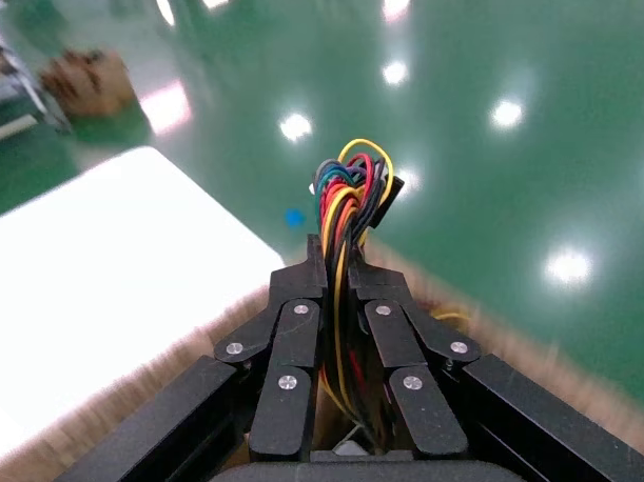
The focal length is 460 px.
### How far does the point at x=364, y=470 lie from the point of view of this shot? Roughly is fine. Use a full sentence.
The point at x=364, y=470 lies at roughly 0.06 m from the camera.

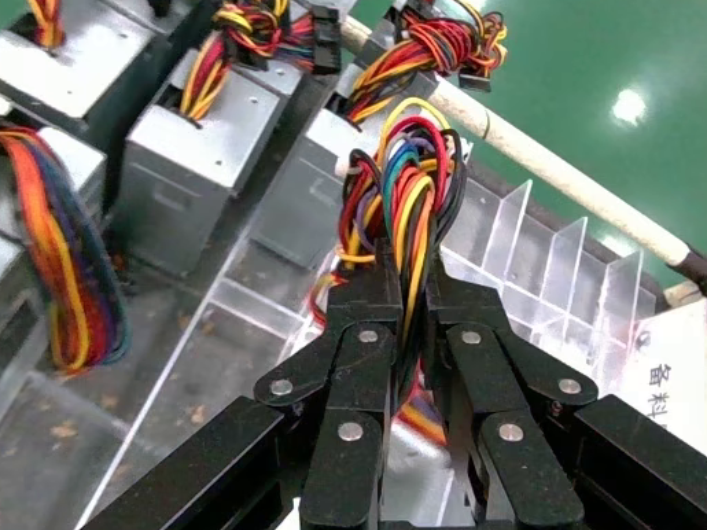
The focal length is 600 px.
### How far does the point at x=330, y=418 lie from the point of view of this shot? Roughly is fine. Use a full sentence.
The point at x=330, y=418 lies at roughly 0.09 m from the camera.

